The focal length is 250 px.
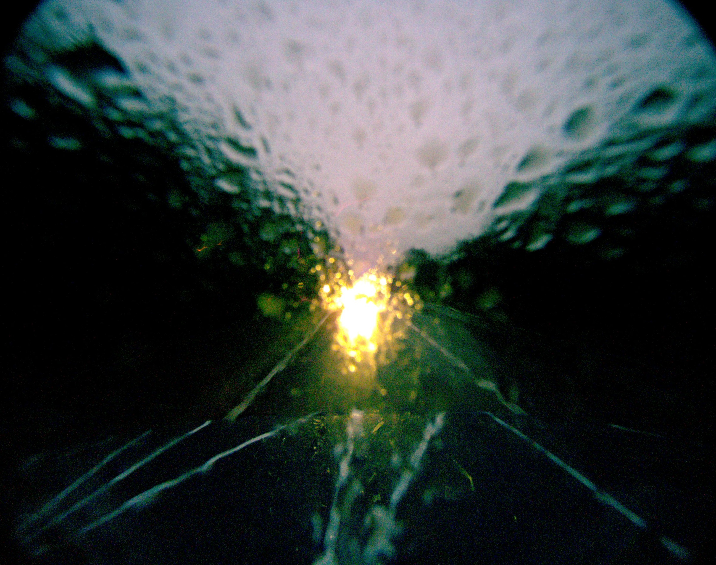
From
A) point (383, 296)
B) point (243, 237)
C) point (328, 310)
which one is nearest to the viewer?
point (328, 310)

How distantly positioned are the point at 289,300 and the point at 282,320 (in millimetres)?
20889

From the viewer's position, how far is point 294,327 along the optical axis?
34.8 ft

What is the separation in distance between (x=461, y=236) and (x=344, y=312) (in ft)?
112

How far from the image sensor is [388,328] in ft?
30.0

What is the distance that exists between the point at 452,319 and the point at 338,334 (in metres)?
5.46

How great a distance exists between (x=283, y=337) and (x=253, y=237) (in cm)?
1440

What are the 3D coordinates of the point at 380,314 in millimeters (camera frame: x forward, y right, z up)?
(12833, 1094, -1505)

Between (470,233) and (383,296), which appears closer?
(383,296)

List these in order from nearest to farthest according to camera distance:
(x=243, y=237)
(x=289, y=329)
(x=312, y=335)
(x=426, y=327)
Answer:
(x=312, y=335)
(x=426, y=327)
(x=289, y=329)
(x=243, y=237)

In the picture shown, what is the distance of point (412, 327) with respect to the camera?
906 centimetres

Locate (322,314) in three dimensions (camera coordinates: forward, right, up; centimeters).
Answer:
(1410, -207, -165)

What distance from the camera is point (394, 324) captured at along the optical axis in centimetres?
991

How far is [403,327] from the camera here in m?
9.16

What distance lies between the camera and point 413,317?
11697mm

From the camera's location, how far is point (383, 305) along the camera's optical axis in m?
18.3

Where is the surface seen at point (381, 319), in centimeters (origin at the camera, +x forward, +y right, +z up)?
(1142, 101, -153)

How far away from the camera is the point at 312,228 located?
1584 inches

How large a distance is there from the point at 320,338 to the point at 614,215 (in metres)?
15.7

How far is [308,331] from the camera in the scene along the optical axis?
30.6 ft

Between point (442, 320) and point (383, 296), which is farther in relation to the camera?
point (383, 296)

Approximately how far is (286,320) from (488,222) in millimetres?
31945

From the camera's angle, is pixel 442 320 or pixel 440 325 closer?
pixel 440 325
